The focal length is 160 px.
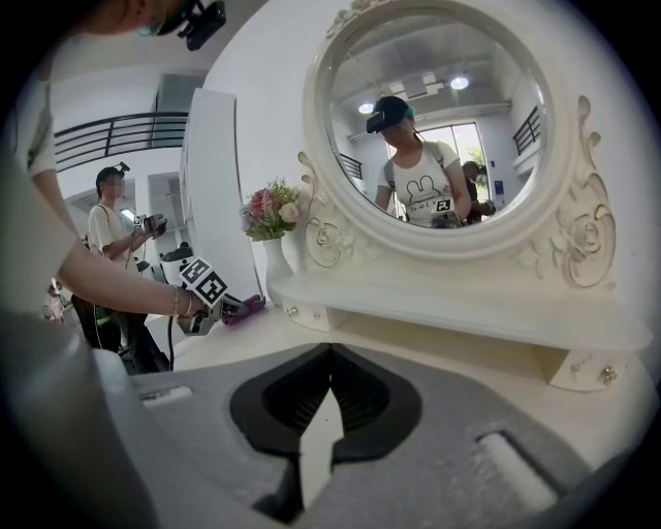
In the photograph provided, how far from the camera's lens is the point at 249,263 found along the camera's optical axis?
802mm

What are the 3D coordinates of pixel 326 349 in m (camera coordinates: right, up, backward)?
(-0.003, -0.054, -0.092)

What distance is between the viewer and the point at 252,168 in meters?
0.582

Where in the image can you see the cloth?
[255, 307]

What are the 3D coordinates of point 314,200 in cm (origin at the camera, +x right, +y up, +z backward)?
(-4.2, 16.1, -37.4)

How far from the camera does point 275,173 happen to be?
48.3cm

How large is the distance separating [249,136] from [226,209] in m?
0.368

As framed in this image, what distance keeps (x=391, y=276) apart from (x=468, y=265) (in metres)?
0.143

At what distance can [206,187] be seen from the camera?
1.925 ft

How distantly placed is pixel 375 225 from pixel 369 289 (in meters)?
0.123

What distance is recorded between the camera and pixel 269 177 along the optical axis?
1.687ft

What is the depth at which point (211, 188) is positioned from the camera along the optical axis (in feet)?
1.994

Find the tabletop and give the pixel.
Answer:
(435, 355)

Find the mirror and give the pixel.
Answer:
(443, 124)

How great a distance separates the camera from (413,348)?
0.230m

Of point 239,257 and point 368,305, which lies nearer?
point 368,305

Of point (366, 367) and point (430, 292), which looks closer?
point (366, 367)

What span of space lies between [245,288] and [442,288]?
87.0cm

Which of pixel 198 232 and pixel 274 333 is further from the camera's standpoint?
pixel 198 232

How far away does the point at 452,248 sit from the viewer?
0.211m
